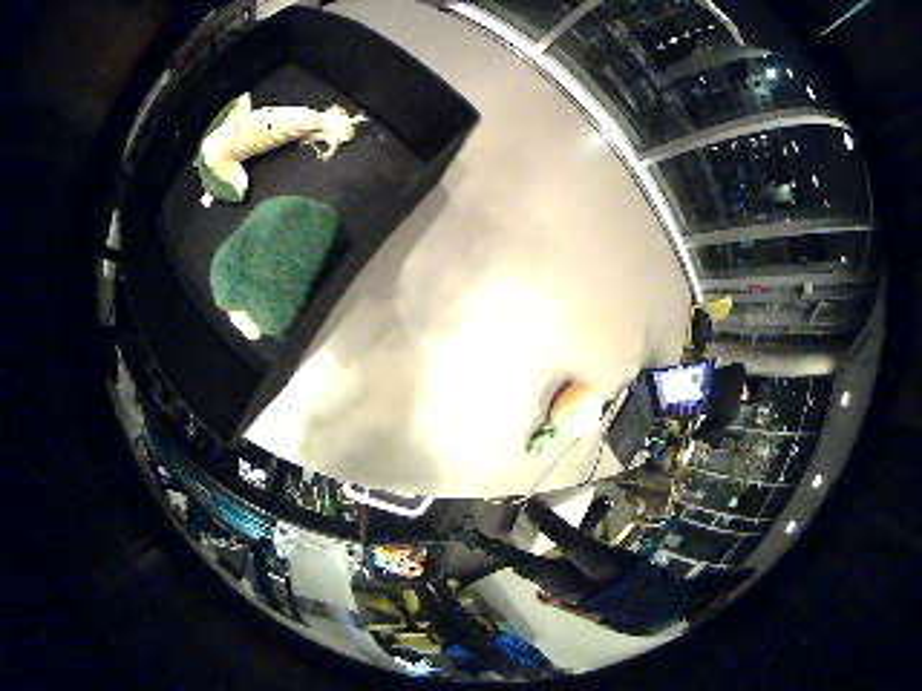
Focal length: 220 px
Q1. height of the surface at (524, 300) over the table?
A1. 0.0 cm.

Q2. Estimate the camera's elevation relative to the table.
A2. 29.3 cm.

